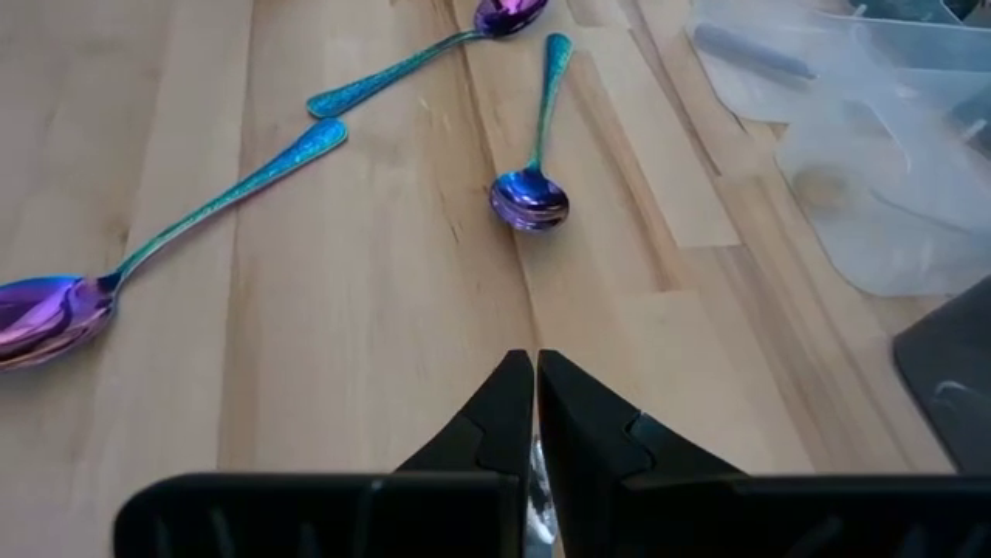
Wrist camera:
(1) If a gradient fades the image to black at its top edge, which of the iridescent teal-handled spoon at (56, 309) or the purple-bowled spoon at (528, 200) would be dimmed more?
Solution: the purple-bowled spoon
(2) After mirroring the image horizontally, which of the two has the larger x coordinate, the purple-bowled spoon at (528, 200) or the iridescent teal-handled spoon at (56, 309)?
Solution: the iridescent teal-handled spoon
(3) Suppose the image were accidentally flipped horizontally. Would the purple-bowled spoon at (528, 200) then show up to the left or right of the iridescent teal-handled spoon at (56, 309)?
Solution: left
